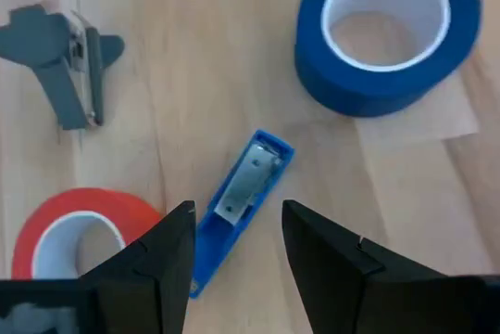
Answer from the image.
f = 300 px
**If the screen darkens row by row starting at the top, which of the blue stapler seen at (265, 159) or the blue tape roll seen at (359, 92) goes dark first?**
The blue tape roll.

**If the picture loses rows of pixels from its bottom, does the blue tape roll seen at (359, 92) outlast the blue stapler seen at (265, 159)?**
Yes.

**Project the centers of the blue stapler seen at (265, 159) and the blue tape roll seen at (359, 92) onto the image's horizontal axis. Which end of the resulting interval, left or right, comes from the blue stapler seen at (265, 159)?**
Left.

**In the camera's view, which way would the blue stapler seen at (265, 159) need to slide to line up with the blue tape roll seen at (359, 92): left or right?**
Right.

